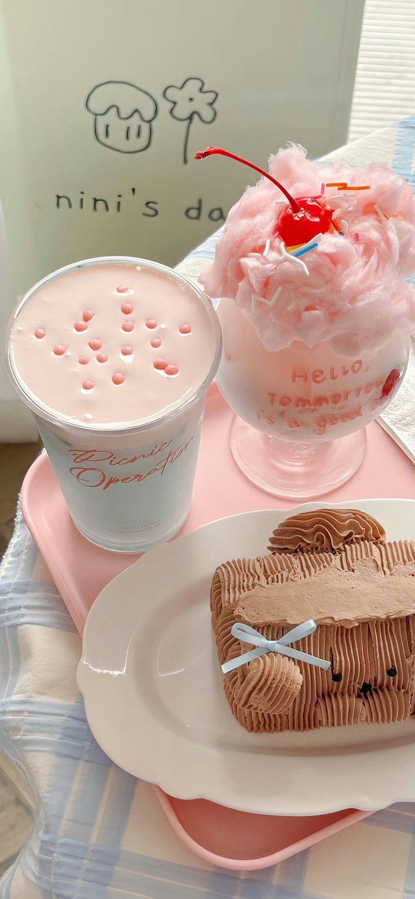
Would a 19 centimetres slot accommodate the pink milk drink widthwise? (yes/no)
yes
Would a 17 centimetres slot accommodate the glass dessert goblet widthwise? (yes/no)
yes
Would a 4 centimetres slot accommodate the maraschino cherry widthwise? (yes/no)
yes
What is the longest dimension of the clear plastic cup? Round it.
approximately 13 centimetres
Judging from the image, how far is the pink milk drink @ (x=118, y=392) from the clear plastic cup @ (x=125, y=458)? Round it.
approximately 3 centimetres
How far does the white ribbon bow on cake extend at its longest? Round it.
approximately 5 centimetres
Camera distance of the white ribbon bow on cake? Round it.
approximately 52 centimetres
